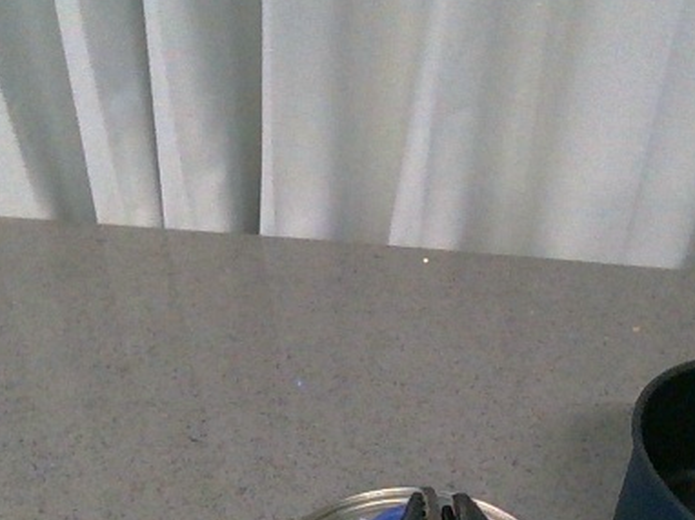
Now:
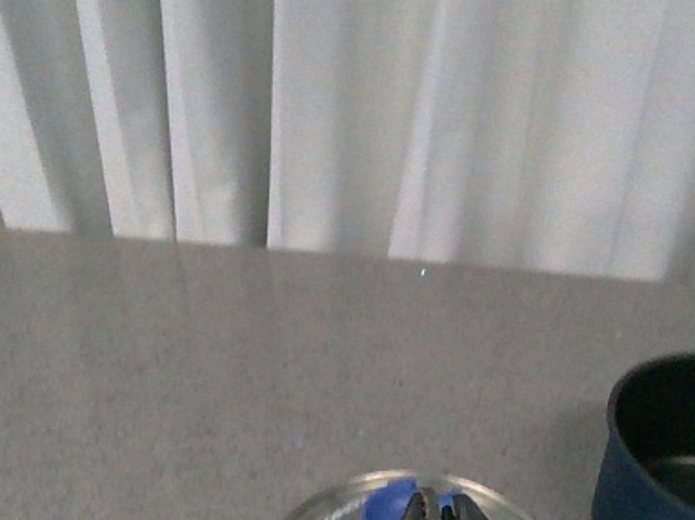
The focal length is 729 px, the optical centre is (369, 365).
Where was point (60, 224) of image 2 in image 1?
[41, 212]
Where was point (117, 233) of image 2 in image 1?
[101, 221]
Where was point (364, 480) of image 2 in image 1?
[363, 498]
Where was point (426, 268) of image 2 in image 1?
[429, 256]
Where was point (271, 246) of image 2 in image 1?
[265, 233]
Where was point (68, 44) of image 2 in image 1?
[43, 18]
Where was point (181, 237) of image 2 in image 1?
[168, 224]
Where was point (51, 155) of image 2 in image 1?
[29, 138]
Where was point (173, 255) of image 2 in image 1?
[161, 243]
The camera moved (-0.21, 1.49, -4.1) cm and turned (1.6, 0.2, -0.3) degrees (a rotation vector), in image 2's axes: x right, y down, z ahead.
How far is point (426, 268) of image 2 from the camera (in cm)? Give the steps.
Same point in image 1: (429, 256)
Lens distortion: small
Corrected for the turn = (429, 256) rotated by (-1.6, -0.2, 0.3) degrees = (427, 277)
Shift in y = 277 - 268 = 9 px, too small to triangulate
Estimated depth ≈ 74.7 cm
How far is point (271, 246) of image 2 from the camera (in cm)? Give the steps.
Same point in image 1: (265, 233)
Lens distortion: small
Corrected for the turn = (265, 233) rotated by (-1.6, -0.2, 0.3) degrees = (264, 253)
Shift in x = 264 - 271 = -7 px, too small to triangulate
Estimated depth ≈ 76.4 cm
